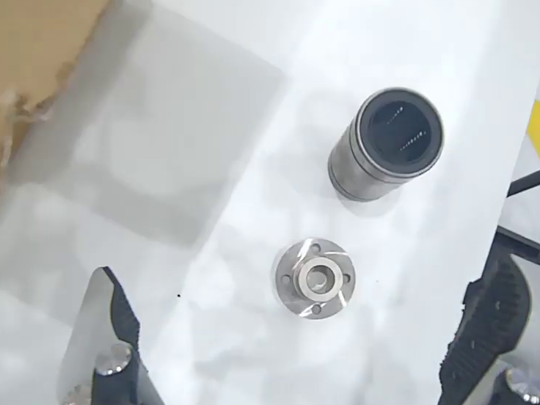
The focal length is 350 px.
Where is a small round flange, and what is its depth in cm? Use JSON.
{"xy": [313, 278], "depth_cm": 24.6}
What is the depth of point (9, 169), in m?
0.228
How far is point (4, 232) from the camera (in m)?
0.225
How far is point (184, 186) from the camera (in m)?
0.243
